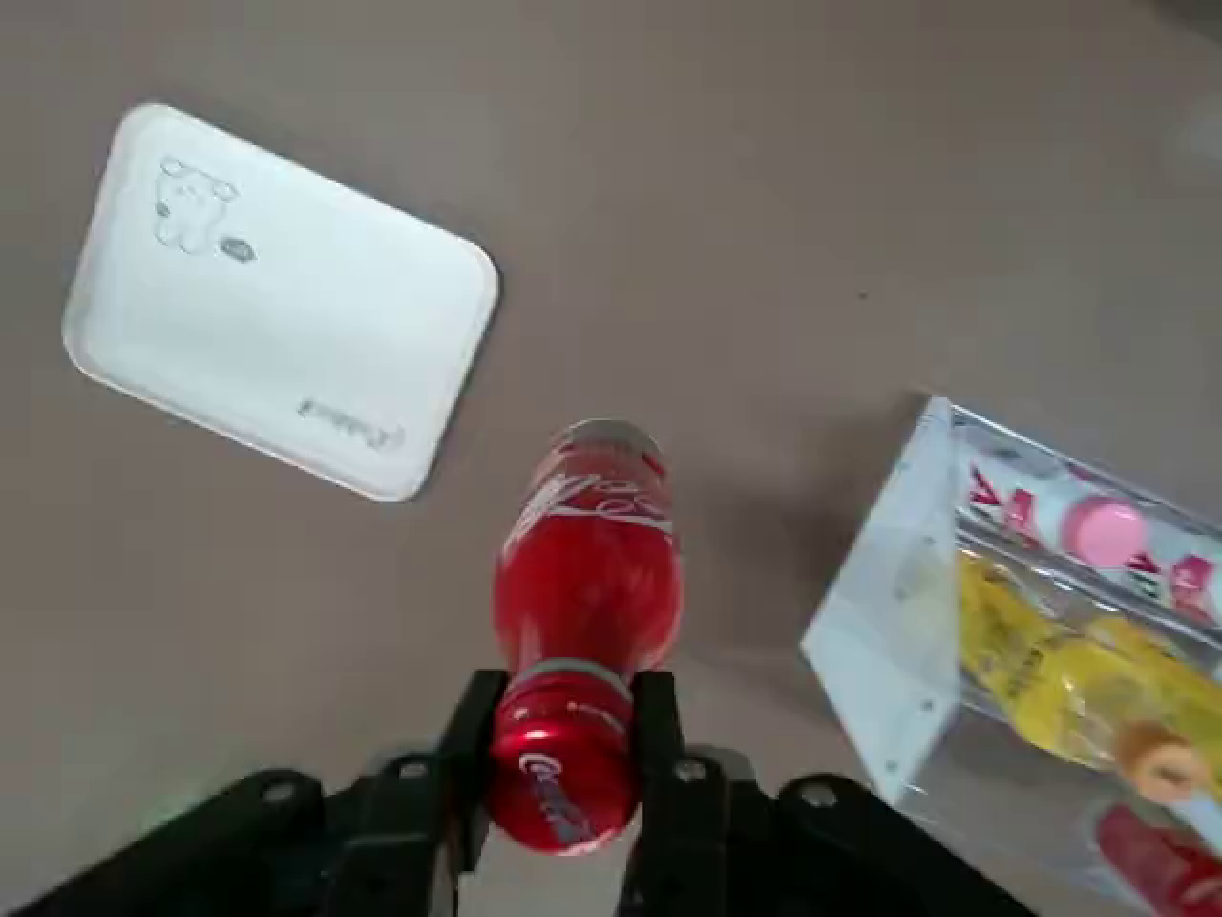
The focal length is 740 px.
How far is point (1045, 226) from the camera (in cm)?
56.6
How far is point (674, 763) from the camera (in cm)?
11.0
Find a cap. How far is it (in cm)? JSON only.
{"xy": [1100, 530], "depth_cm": 40.9}
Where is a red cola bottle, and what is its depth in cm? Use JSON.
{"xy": [587, 564], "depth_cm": 17.2}
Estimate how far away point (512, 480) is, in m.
0.613
